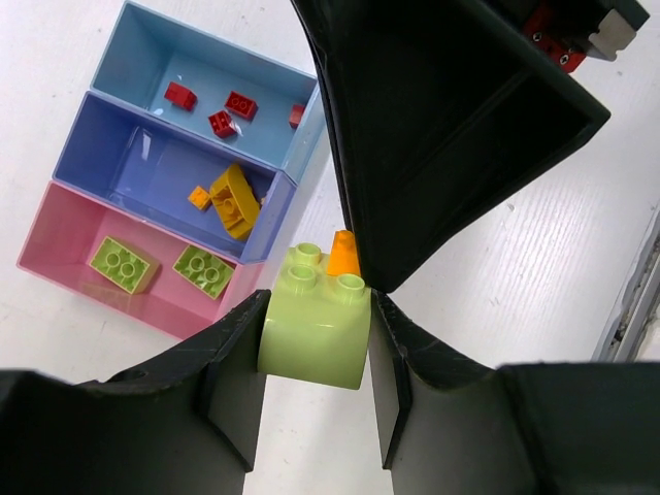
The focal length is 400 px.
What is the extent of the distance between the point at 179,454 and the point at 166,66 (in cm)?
38.9

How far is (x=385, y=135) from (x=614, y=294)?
347 mm

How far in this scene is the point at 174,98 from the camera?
353 mm

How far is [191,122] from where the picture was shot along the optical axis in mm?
368

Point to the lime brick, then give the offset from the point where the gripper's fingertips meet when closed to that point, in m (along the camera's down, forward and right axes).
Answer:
(312, 330), offset (0.006, -0.032, 0.000)

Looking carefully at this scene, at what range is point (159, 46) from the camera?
35.4 centimetres

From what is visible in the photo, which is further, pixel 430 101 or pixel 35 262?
pixel 35 262

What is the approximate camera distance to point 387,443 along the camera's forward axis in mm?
93

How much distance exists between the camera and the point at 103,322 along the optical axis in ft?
1.244

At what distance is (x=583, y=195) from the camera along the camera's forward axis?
351 millimetres

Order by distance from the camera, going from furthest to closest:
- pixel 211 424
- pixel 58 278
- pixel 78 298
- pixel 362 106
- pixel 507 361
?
1. pixel 78 298
2. pixel 507 361
3. pixel 58 278
4. pixel 362 106
5. pixel 211 424

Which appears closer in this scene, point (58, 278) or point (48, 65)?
point (58, 278)

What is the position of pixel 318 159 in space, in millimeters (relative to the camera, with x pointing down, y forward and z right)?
(-85, 365, -13)

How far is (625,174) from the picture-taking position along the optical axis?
34.9cm

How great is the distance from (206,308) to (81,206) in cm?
13.8

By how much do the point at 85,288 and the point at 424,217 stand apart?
30.4cm

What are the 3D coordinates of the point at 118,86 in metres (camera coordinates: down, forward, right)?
(-0.137, 0.328, -0.177)

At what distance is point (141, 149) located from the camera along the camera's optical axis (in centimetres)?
37.1
